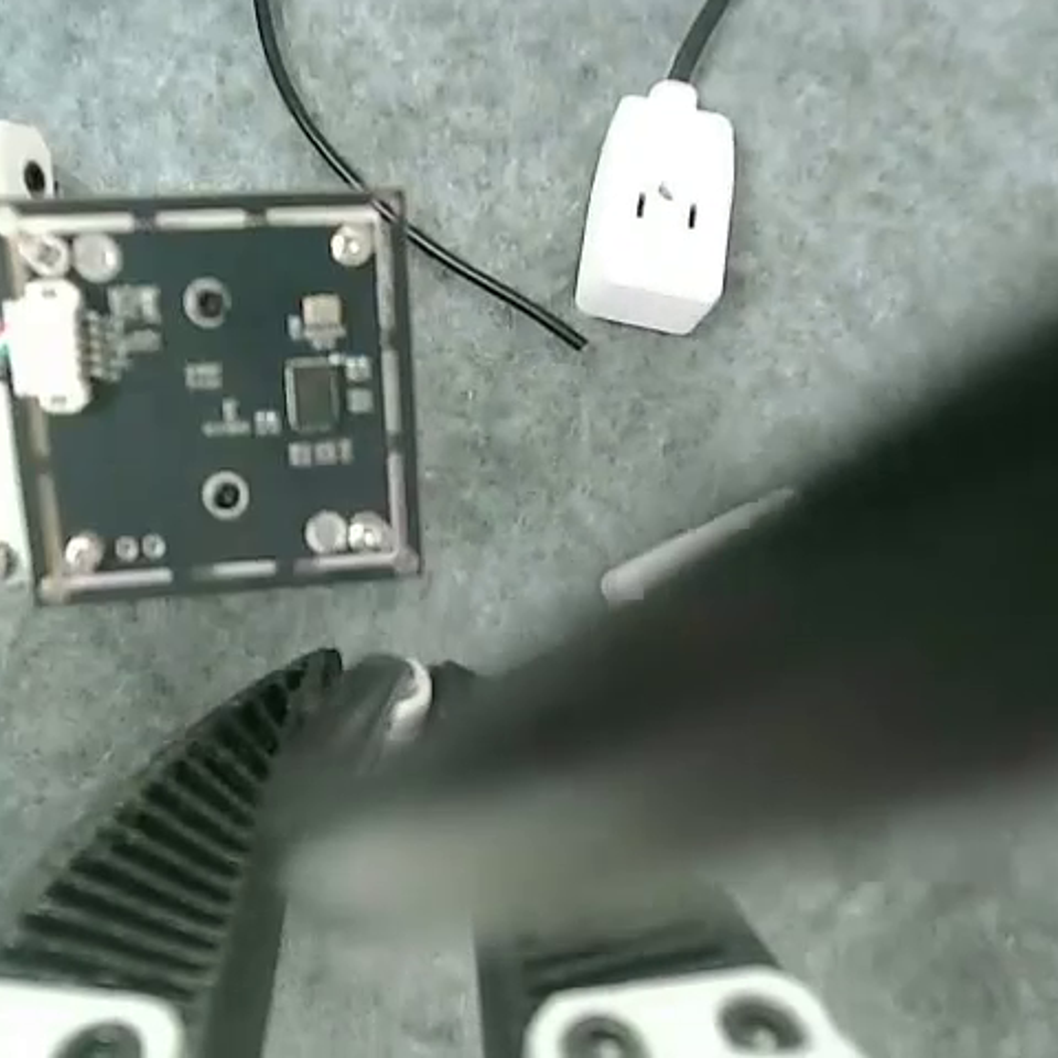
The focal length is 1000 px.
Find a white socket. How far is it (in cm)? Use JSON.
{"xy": [664, 203], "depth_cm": 22.8}
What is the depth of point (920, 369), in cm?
24.9
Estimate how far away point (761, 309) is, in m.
0.250
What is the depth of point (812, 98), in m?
0.255
